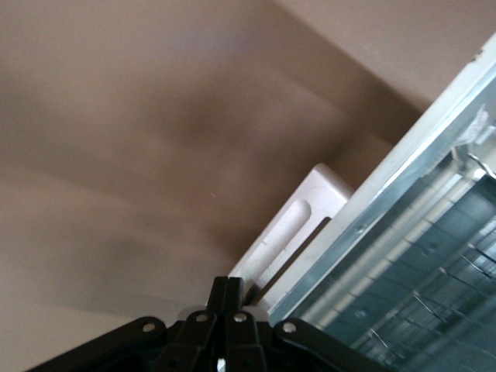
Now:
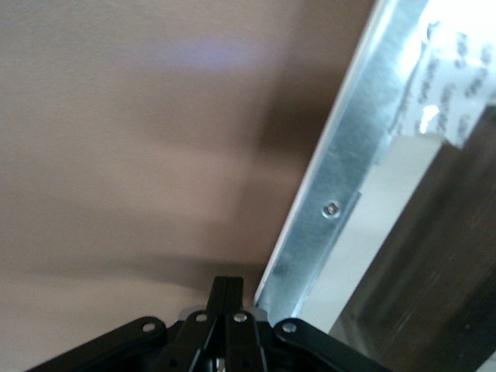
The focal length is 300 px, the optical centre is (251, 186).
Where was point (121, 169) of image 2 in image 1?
[129, 85]
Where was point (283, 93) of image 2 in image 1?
[248, 65]
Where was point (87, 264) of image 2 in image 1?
[78, 151]
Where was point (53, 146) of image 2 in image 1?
[85, 54]
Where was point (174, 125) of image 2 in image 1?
[175, 65]
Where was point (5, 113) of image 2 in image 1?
[57, 20]
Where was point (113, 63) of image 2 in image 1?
[148, 12]
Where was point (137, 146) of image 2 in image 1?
[146, 72]
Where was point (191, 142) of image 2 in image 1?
[183, 80]
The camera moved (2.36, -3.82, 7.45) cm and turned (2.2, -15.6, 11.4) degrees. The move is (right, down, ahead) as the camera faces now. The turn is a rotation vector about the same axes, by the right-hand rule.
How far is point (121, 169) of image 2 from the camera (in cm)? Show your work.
In image 1: (129, 85)
Lens distortion: small
Corrected for the turn = (129, 85) rotated by (-2.2, 15.6, -11.4) degrees = (202, 121)
Shift in x = 202 - 121 = 81 px
Pixels from centre = 202 - 251 = -49 px
Depth = (focal length * move right - pixels from centre * move ahead) / shift = (300 * 2.36 - (-49) * 7.45) / 81 = (708 - (-365.05)) / 81 = 1073.05 / 81 = 13.2 cm
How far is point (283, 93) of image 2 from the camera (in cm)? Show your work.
In image 1: (248, 65)
Lens distortion: small
Corrected for the turn = (248, 65) rotated by (-2.2, 15.6, -11.4) degrees = (307, 70)
Shift in x = 307 - 283 = 24 px
Pixels from centre = 307 - 251 = 56 px
Depth = (focal length * move right - pixels from centre * move ahead) / shift = (300 * 2.36 - 56 * 7.45) / 24 = (708 - 417.2) / 24 = 290.8 / 24 = 12.1 cm
